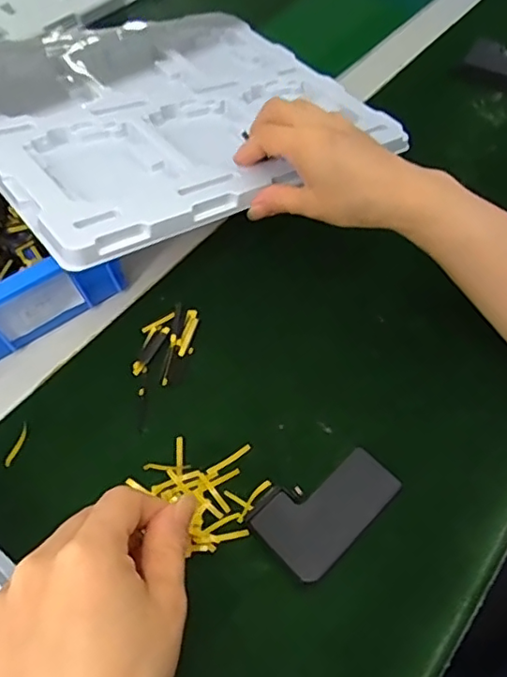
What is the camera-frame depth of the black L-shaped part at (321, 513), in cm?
32.9
